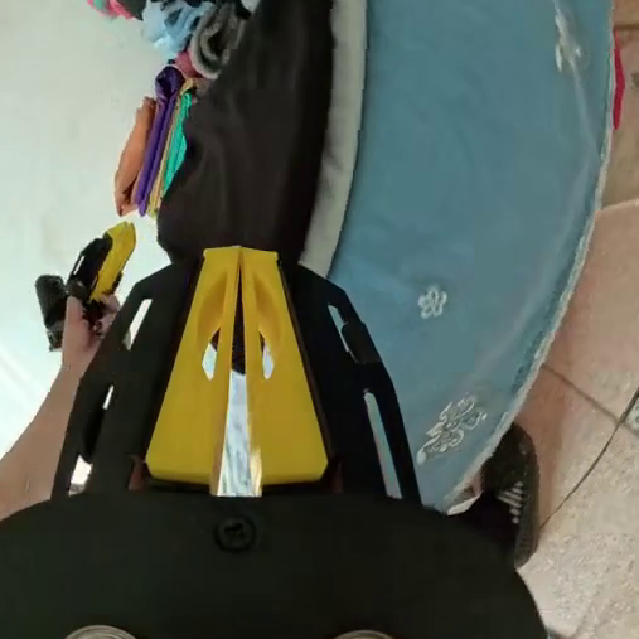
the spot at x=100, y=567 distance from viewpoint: 39 millimetres
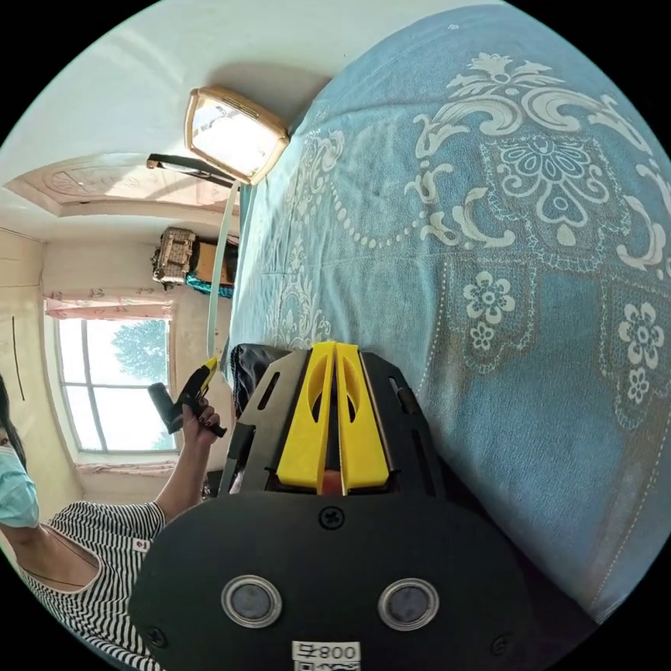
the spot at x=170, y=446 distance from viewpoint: 3186 millimetres
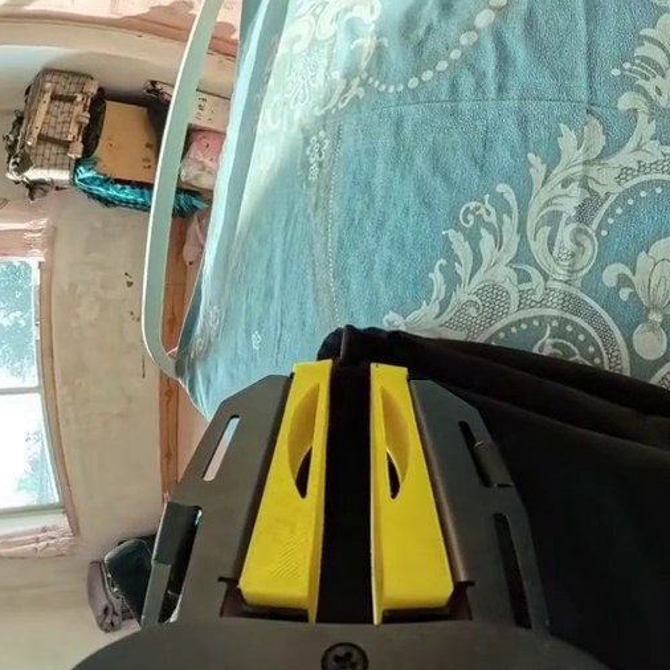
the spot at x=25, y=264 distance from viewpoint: 2401 millimetres
